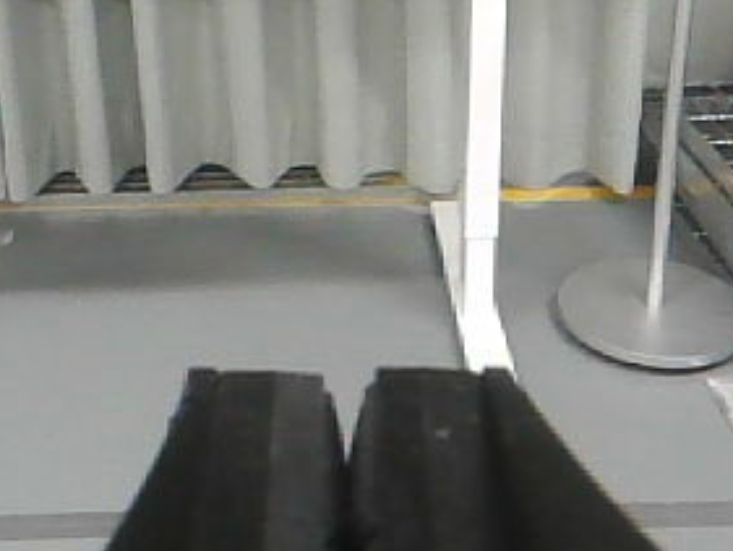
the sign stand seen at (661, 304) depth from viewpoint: 189 cm
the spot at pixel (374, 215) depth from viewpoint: 216 cm
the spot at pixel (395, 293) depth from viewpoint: 195 cm
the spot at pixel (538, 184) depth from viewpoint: 223 cm
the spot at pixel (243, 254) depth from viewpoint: 205 cm
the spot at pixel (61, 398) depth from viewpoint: 174 cm
